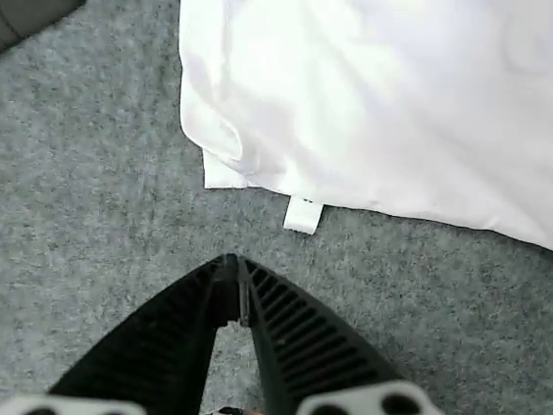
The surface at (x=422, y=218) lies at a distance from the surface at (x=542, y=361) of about 0.102 m.
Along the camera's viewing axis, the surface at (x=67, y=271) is 0.215 m out.
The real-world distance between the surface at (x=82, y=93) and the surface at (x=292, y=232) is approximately 0.113 m.
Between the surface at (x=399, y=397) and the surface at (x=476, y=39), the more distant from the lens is the surface at (x=476, y=39).
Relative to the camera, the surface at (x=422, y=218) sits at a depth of 0.211 m.
